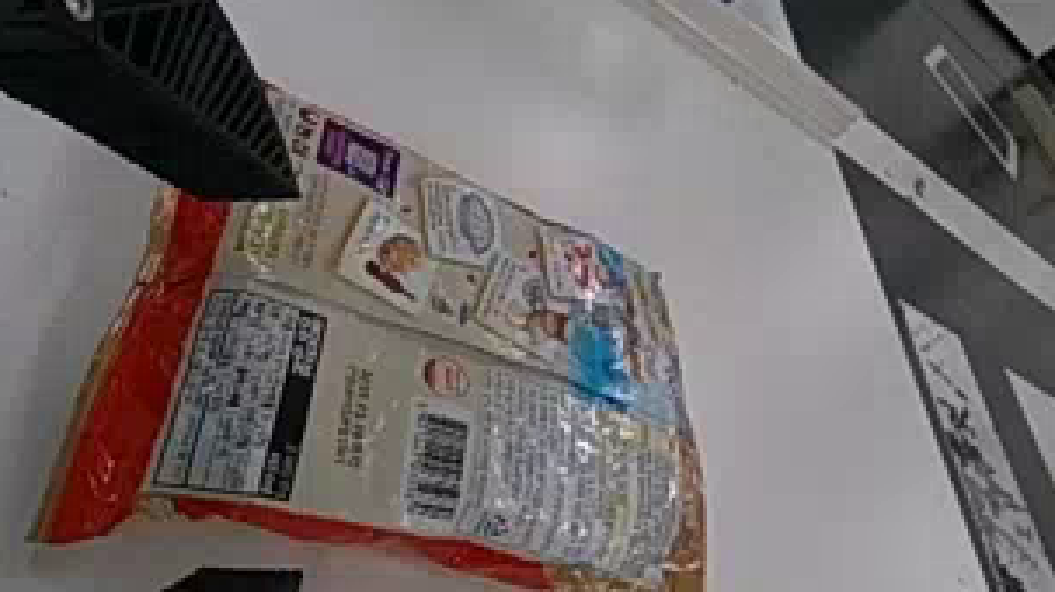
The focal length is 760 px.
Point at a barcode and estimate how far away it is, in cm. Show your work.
Pixel: (443, 433)
Edges: (429, 524), (444, 414)
Apparent span = sqrt((444 - 429)**2 + (524 - 414)**2) = 111 px
Actual span ~ 3.5 cm
Distance from the camera = focal length * actual span / apparent span = 760 * 3.5 / 111 = 24.0 cm
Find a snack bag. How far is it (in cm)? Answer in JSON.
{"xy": [388, 374], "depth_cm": 23.5}
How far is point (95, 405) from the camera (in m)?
0.202
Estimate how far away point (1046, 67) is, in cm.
905.1
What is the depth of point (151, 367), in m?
0.208
